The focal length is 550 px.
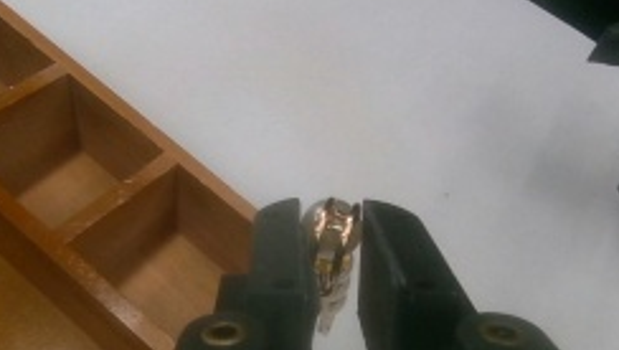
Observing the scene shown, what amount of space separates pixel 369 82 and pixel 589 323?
7.67 inches

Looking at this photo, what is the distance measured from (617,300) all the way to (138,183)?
27.9cm

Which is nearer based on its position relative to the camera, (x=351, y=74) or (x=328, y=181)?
(x=328, y=181)

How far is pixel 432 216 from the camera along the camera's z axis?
1.047ft

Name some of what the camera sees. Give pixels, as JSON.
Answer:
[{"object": "pearl earring", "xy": [331, 242]}]

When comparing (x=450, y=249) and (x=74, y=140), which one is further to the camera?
(x=450, y=249)

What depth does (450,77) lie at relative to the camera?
15.75 inches

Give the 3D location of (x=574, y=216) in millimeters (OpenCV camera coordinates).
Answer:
(166, 27, 355)

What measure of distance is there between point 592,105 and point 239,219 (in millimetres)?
327

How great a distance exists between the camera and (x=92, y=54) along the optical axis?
310mm

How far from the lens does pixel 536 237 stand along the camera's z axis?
0.334m

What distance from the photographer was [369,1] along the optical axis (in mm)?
425

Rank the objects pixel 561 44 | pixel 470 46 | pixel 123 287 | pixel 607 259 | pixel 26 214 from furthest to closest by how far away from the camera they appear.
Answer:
1. pixel 561 44
2. pixel 470 46
3. pixel 607 259
4. pixel 123 287
5. pixel 26 214

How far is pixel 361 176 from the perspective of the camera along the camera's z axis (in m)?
0.321

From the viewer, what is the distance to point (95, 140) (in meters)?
0.255

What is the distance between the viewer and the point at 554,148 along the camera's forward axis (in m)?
0.387

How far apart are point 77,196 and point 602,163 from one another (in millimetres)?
343

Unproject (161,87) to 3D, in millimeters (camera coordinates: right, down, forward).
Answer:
(-85, -49, 313)
